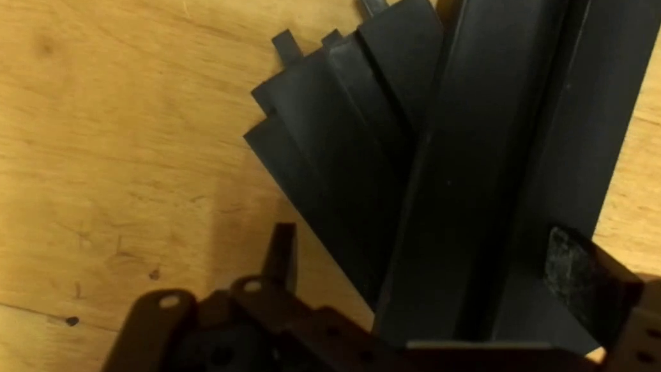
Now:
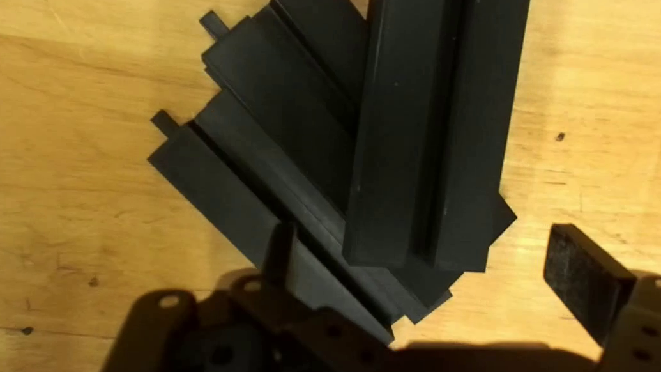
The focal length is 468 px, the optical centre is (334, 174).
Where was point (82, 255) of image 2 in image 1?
[146, 241]
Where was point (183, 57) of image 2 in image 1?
[297, 23]
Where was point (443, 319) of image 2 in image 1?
hidden
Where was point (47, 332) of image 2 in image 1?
[93, 325]
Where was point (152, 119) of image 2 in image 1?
[253, 92]
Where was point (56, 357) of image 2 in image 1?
[98, 356]
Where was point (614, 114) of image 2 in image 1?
out of view
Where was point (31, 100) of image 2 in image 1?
[120, 55]
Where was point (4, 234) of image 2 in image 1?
[64, 206]
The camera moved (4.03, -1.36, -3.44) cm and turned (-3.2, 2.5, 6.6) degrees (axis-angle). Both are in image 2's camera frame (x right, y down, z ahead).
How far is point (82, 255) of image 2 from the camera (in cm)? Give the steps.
In image 1: (146, 241)
Lens distortion: small
With the camera's turn undone = (146, 241) rotated by (3.2, -2.5, -6.6) degrees = (131, 238)
Shift in x = 131 - 82 = 49 px
Pixels from centre = 131 - 334 = -203 px
Depth = (focal length · move right - pixels from centre · move ahead) / shift = (468 · 4.03 - (-203) · (-3.44)) / 49 = (1886.04 - 698.32) / 49 = 1187.72 / 49 = 24.2 cm
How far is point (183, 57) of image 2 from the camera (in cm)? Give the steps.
In image 1: (297, 23)
Lens distortion: small
With the camera's turn undone = (297, 23) rotated by (3.2, -2.5, -6.6) degrees = (256, -1)
Shift in x = 256 - 183 = 73 px
Pixels from centre = 256 - 334 = -78 px
Depth = (focal length · move right - pixels from centre · move ahead) / shift = (468 · 4.03 - (-78) · (-3.44)) / 73 = (1886.04 - 268.32) / 73 = 1617.72 / 73 = 22.2 cm
